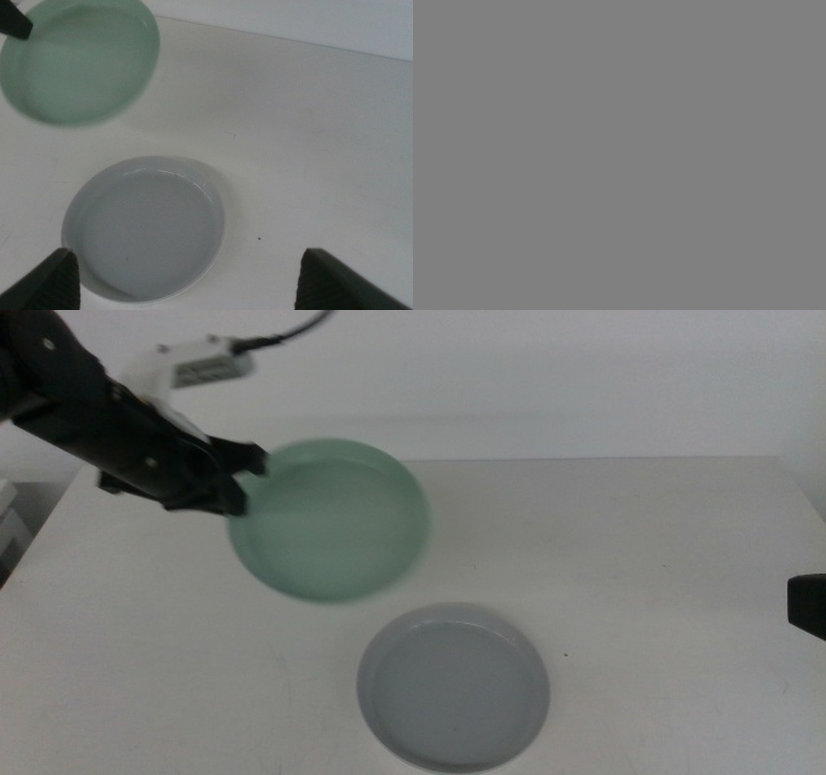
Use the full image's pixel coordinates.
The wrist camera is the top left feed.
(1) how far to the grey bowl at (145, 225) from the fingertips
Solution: 0.359 m
